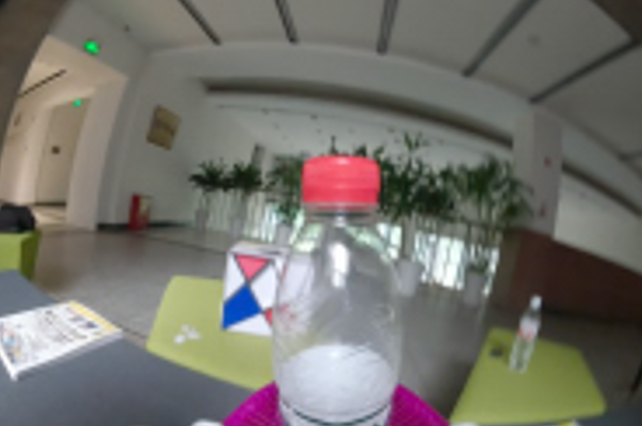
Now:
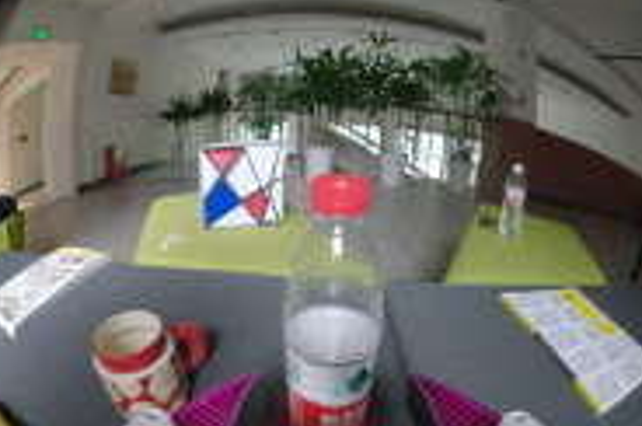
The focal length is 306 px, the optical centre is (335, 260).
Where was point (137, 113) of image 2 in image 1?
[170, 169]
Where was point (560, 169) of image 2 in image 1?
[572, 281]
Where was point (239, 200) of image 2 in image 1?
[259, 309]
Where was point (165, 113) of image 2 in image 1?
[196, 176]
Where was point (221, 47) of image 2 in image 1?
[261, 122]
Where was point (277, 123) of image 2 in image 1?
[302, 212]
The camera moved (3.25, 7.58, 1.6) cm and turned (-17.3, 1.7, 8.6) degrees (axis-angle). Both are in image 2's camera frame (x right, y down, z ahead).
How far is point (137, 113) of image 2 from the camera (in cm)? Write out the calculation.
Same point in image 1: (170, 169)
Lens distortion: too large to triangulate
Estimated depth ≈ 423.6 cm
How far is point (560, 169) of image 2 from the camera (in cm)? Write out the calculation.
Same point in image 1: (572, 281)
Lens distortion: too large to triangulate
Estimated depth ≈ 370.1 cm
